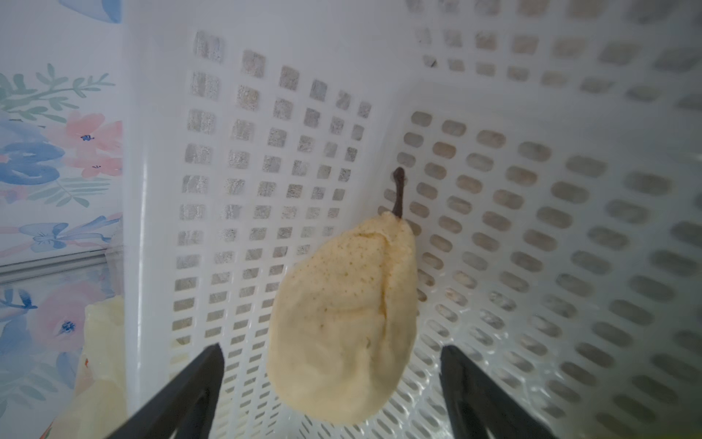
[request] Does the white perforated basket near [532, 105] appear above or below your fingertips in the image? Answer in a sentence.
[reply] In the image, the white perforated basket near [532, 105] is above the fingertips.
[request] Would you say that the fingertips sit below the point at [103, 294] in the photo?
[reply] Yes.
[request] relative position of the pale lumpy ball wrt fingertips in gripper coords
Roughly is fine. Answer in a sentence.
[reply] Getting the fingertips onto the pale lumpy ball requires moving 3 mm to the right, 18 mm up and 9 mm forward.
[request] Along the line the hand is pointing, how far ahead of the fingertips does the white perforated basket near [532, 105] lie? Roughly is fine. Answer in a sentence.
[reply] Looking down the gripper's axis, the fingertips are behind the white perforated basket by 48 mm.
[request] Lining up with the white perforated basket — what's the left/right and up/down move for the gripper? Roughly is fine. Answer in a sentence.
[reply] In its own frame, the gripper should go toward the white perforated basket by 80 mm to the right and 82 mm up.
